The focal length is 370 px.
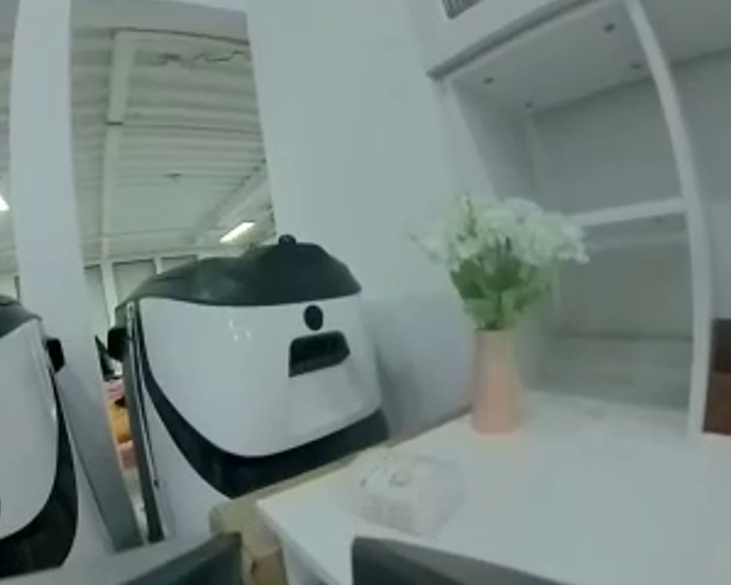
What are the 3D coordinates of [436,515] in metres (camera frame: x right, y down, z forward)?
(0.060, 0.168, 0.252)

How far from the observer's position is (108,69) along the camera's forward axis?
1.703 metres

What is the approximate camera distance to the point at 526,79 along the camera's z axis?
523 mm

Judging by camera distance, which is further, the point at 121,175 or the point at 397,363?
the point at 121,175

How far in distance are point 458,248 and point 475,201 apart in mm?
53

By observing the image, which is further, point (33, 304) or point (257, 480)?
point (33, 304)

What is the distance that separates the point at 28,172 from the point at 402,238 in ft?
3.989

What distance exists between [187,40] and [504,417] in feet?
7.622

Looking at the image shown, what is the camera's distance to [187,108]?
94.26 inches

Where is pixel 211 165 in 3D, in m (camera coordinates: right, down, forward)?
(-1.445, -1.277, 3.367)

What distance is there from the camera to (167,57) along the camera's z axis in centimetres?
183.9

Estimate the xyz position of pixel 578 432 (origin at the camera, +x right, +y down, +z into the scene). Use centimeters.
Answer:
(25.8, 15.5, 39.8)

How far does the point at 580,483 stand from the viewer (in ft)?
0.952

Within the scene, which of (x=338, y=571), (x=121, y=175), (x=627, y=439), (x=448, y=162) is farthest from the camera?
(x=121, y=175)

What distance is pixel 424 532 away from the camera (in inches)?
9.54

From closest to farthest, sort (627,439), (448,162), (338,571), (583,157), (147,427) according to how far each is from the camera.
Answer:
1. (338,571)
2. (627,439)
3. (448,162)
4. (583,157)
5. (147,427)

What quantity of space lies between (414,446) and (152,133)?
3.079m

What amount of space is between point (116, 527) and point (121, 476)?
0.623ft

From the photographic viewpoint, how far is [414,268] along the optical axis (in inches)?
37.04

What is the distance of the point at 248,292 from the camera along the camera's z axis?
66.4cm

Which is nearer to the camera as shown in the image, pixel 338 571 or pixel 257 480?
pixel 338 571

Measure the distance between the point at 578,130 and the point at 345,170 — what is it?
25.95 inches

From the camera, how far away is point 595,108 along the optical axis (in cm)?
57.0
